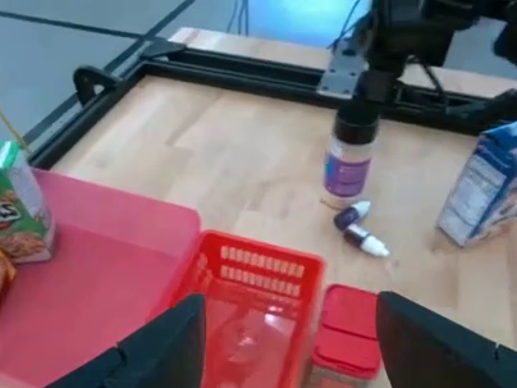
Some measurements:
**In the image, is the low red basket at (256, 279) down or up with respect to the blue cereal carton at (498, 185)?
(A) down
(B) up**
A

**Spatially speaking, is the blue cereal carton at (498, 185) on the right-hand side of the gripper?
(A) Yes
(B) No**
A

**Toward which side of the frame must the blue cereal carton at (498, 185) be moved to get to the low red basket at (256, 279)? Pick left or right.
(A) left
(B) right**
A

